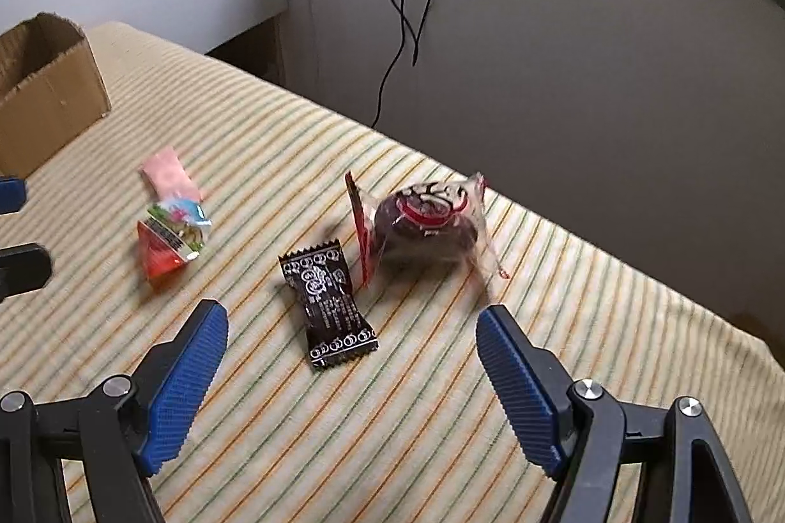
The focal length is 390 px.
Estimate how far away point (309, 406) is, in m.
0.140
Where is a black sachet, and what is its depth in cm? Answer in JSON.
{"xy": [329, 308], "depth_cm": 15.6}
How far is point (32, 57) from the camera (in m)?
0.278
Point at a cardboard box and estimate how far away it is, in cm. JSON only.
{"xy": [46, 102], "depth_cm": 19.7}
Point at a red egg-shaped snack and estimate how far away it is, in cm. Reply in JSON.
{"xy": [171, 239], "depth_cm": 16.5}
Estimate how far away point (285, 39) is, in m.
0.668
